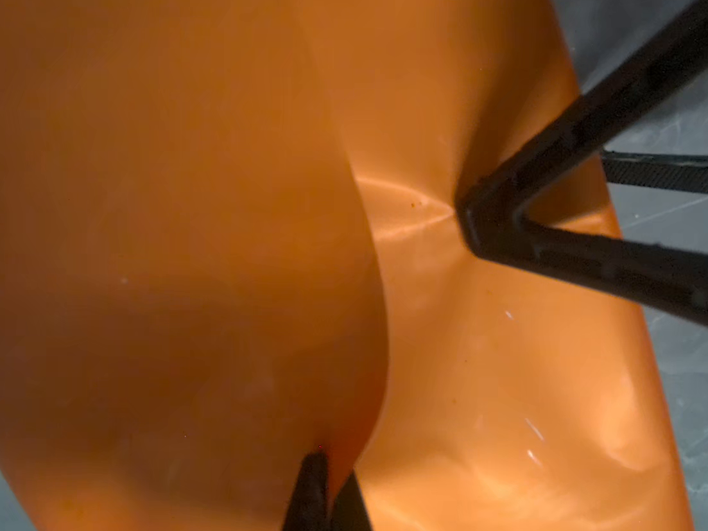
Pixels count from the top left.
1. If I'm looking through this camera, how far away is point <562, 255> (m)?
0.097 m
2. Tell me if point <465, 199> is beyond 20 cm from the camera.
No
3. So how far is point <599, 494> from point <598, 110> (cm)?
9.7 cm
